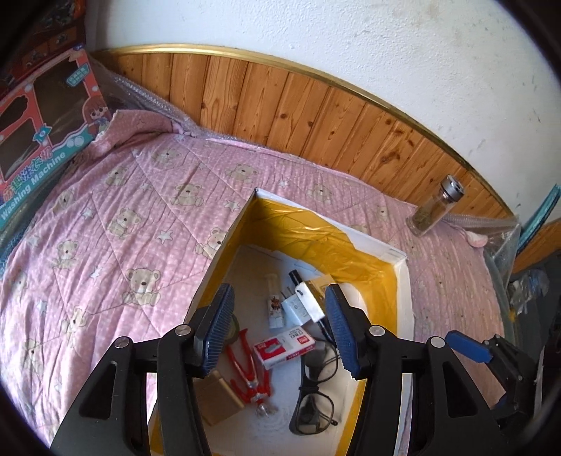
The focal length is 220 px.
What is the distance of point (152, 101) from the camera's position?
387mm

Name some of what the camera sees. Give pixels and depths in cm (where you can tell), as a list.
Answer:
- white charger [303, 305]: 28.3 cm
- toy washing machine carton [38, 137]
- red-and-white staple box [284, 346]: 24.0 cm
- clear plastic bag [501, 242]
- metal lid [452, 187]: 38.4 cm
- tan block [220, 397]: 16.6 cm

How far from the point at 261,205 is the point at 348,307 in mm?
184

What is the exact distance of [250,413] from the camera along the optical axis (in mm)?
195

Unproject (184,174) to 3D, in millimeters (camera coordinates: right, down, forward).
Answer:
(-185, -115, 392)

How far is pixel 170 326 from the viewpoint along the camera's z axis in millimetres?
235

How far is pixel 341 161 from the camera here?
0.53 m

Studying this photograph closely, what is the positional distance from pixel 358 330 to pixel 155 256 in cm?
29.4

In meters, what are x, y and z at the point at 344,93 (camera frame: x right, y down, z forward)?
(0.148, -0.307, 0.391)

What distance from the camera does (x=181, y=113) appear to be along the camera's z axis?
1.437ft

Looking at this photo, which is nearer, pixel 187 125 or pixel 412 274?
pixel 412 274

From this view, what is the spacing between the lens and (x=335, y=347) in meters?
0.27

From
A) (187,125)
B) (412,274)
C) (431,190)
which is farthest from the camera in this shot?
(431,190)

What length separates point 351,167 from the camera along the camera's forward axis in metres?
0.54

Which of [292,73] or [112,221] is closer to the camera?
[112,221]

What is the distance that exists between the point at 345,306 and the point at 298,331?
181 mm

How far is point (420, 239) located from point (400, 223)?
8.1 centimetres

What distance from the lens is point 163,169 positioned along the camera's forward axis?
38.3cm
